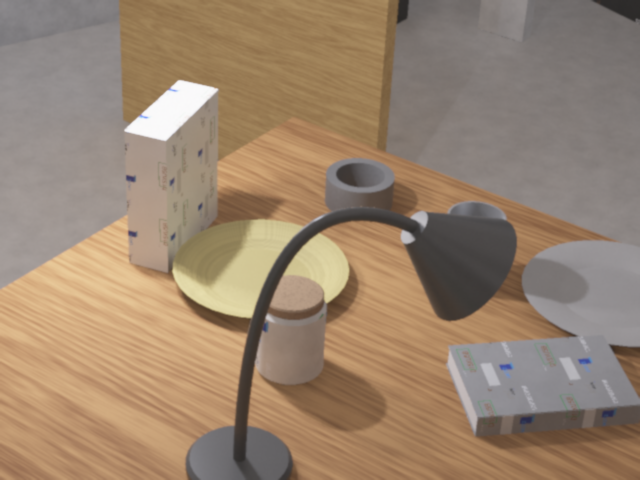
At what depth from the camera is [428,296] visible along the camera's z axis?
4.928 ft

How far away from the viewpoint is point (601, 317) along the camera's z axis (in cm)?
191.3

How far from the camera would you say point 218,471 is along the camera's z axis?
1.595 m

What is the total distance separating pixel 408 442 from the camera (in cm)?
168.1

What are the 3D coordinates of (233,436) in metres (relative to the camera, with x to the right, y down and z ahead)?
(-0.103, 0.234, 1.648)

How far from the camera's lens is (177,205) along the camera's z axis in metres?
1.936

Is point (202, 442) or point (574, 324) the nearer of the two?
point (202, 442)

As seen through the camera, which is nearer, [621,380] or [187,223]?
[621,380]

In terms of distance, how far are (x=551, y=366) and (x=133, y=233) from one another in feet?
2.004

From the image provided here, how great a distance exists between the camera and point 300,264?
1.989 m

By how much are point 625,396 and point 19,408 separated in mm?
752

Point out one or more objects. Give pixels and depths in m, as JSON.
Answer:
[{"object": "jar", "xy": [293, 332], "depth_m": 1.710}]

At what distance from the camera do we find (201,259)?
77.81 inches

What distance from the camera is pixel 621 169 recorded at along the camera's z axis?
12.808 feet

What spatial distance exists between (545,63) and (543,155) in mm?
621

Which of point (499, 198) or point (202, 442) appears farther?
point (499, 198)

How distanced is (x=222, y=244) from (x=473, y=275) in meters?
0.636

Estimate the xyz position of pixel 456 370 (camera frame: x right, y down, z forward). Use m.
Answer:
(0.175, 0.167, 1.772)
